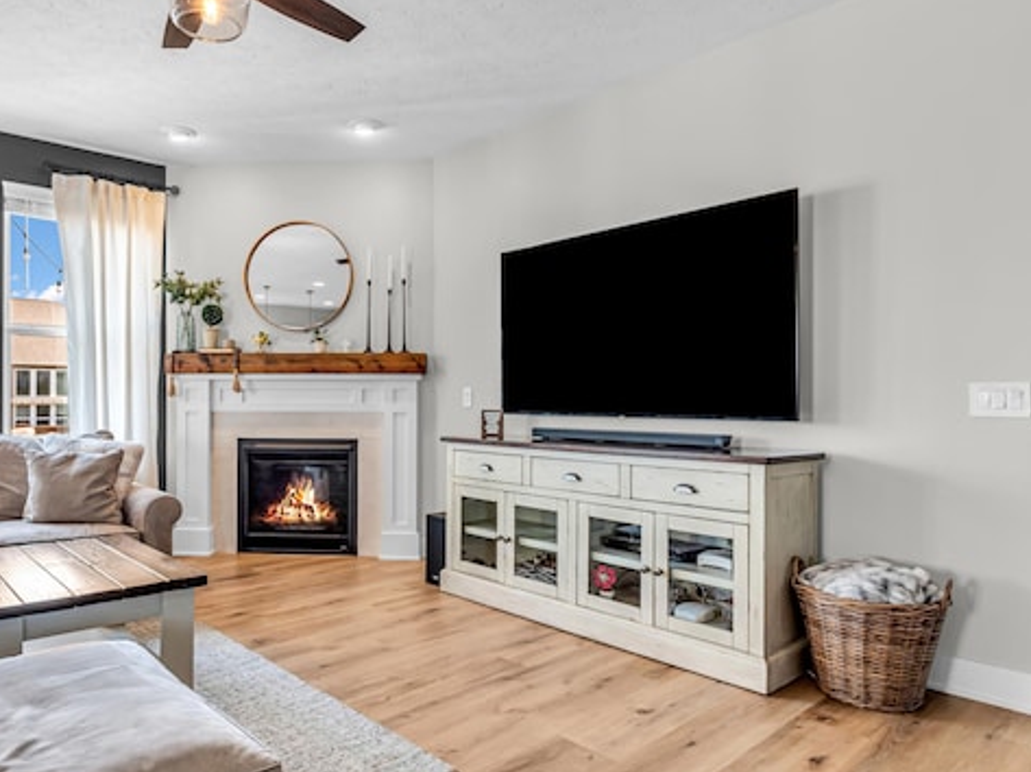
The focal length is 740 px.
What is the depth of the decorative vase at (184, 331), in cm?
491.4
